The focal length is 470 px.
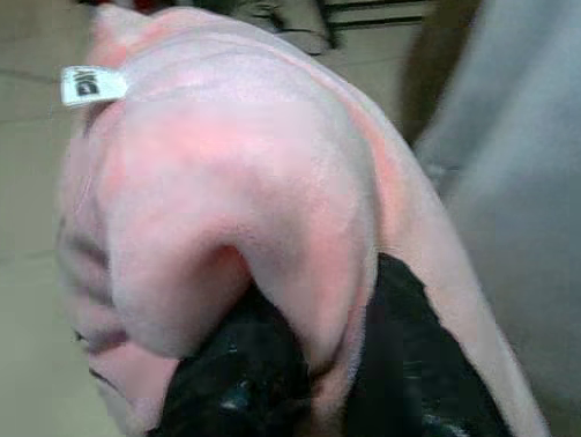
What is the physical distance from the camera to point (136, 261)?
0.063m

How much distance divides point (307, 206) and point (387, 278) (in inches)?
0.72

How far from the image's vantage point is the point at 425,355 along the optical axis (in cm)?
6.5

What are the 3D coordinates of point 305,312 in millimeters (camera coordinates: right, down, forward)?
(2, 14, 68)

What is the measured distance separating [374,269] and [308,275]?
0.043 feet

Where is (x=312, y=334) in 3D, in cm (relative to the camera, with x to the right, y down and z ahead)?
(0.3, 1.7, 6.9)

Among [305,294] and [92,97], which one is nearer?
[305,294]

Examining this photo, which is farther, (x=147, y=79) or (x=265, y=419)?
(x=147, y=79)

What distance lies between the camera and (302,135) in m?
0.072

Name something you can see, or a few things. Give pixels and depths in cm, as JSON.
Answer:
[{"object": "pink cloth", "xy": [229, 186], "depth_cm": 6.3}]

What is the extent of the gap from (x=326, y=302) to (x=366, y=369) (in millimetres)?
11

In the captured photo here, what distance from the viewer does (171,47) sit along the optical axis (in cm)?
12.6

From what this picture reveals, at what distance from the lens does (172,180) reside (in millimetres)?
65

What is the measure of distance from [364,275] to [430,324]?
1.2cm

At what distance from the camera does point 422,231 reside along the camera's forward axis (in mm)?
110

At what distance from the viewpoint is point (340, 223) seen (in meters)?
0.069

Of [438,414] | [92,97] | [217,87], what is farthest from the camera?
[92,97]

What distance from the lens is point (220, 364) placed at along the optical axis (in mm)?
61
